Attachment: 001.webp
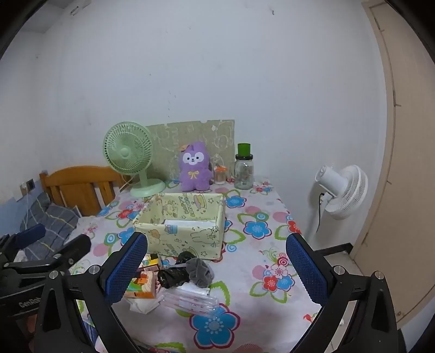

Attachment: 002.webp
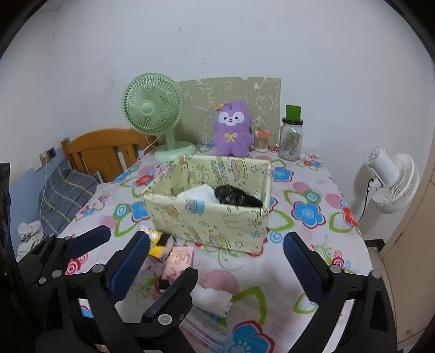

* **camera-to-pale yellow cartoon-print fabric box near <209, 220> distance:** 233 mm
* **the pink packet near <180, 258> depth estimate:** 247 mm
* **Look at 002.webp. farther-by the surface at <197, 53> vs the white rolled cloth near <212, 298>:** 326 mm
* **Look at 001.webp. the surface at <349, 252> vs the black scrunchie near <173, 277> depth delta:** 760 mm
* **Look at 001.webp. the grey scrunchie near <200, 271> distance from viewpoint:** 276 mm
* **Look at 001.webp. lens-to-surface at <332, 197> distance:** 685 mm
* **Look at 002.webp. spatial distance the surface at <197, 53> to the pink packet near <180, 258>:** 693 mm
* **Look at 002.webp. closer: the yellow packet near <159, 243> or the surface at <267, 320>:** the surface at <267, 320>
